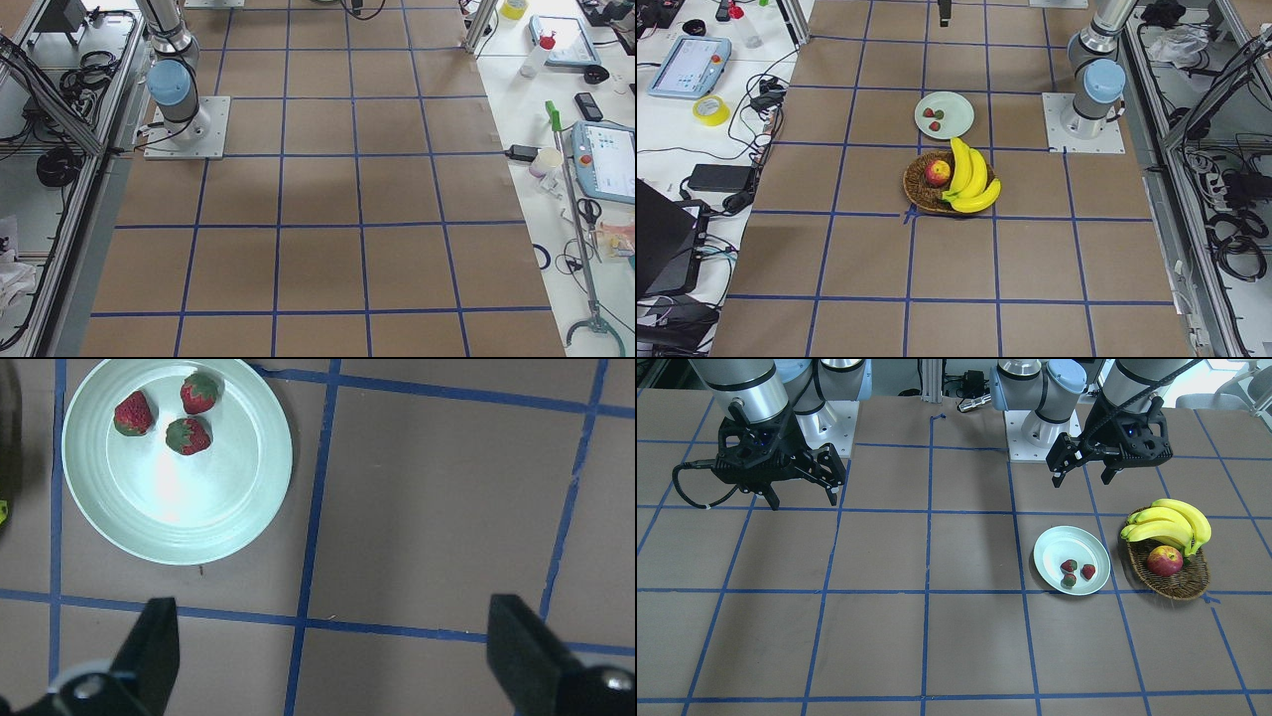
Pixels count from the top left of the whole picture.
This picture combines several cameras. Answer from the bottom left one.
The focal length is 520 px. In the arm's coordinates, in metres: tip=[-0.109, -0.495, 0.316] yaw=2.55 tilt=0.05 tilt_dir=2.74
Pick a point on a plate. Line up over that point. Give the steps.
Plate: pixel (219, 523)
Where the gripper would land: (299, 455)
Gap right in the picture ~ -0.074 m
Gap up in the picture ~ -0.060 m
Picture right, in the arm's axes = (cos(yaw), sin(yaw)) = (cos(2.55), sin(2.55)) = (-0.830, 0.558)
Picture up, in the arm's axes = (-sin(yaw), cos(yaw)) = (-0.558, -0.830)
Move = gap right * picture right + gap up * picture up = -0.074 * (-0.830, 0.558) + (-0.060) * (-0.558, -0.830) = (0.095, 0.009) m
Target = tip + move = (-0.109, -0.495) + (0.095, 0.009) = (-0.014, -0.486) m
Distance to move = sqrt(0.095**2 + 0.009**2) = 0.095 m
Lined up to begin with (within 0.02 m)? 0.095 >= 0.02, so no
